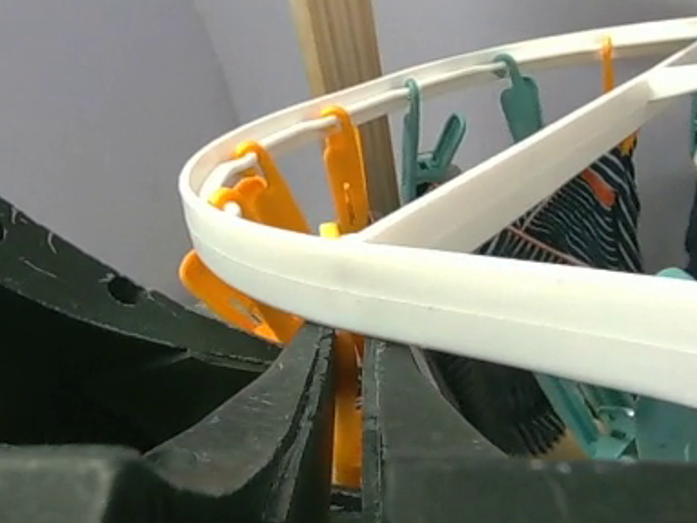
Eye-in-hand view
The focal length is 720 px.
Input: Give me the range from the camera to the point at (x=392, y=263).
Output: About 4.9 in.
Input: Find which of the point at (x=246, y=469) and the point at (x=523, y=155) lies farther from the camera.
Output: My answer is the point at (x=523, y=155).
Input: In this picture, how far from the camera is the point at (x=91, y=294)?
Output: It's 6.3 in away.
